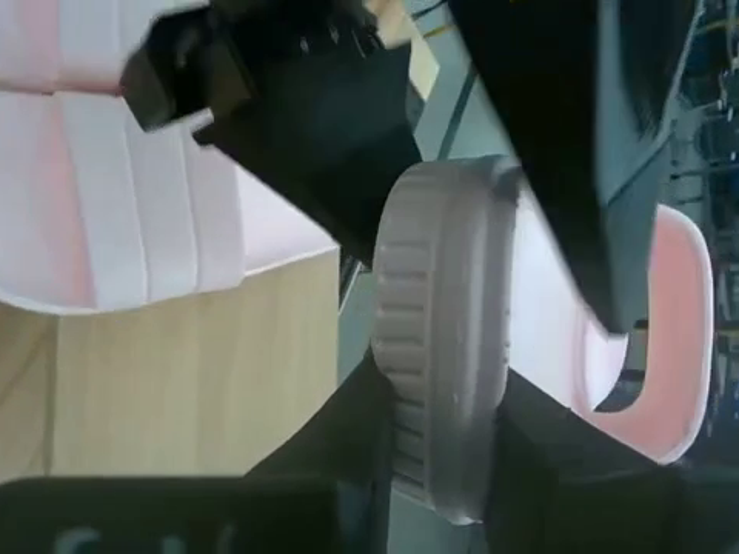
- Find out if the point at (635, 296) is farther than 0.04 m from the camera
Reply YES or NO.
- YES
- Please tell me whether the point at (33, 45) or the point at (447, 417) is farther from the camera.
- The point at (33, 45)
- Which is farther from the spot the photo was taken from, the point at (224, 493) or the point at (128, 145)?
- The point at (128, 145)
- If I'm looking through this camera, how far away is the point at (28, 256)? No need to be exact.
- 0.20 m
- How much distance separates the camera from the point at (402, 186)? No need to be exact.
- 0.09 m
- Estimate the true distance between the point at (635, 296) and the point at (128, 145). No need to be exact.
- 0.20 m
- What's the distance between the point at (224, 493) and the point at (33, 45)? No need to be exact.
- 0.23 m
